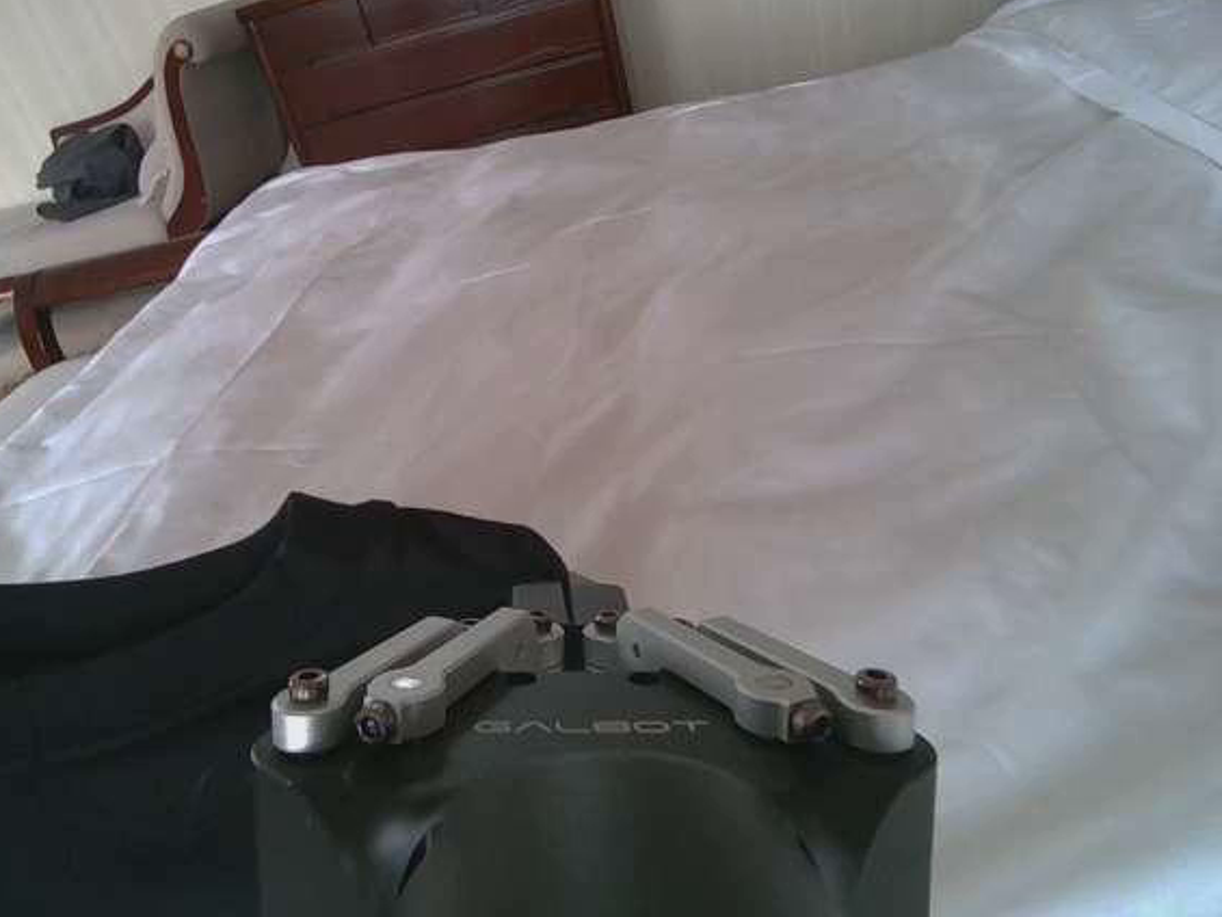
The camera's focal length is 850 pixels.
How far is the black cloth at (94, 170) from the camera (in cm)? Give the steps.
Actual size ≈ 38.6 cm
Opposite edges: (43, 187), (141, 155)
Size in the image = sqrt((141 - 43)^2 + (187 - 155)^2) = 103 px
Distance from the camera = focal length * actual size / size in the image = 850 * 38.6 / 103 = 318.5 cm
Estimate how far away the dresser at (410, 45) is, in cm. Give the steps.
Actual size ≈ 113.6 cm
Opposite edges: (266, 74), (610, 5)
Size in the image = sqrt((610 - 266)^2 + (74 - 5)^2) = 351 px
Distance from the camera = focal length * actual size / size in the image = 850 * 113.6 / 351 = 275.1 cm
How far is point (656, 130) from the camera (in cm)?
118.6
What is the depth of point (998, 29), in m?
1.152
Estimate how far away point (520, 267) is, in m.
0.840
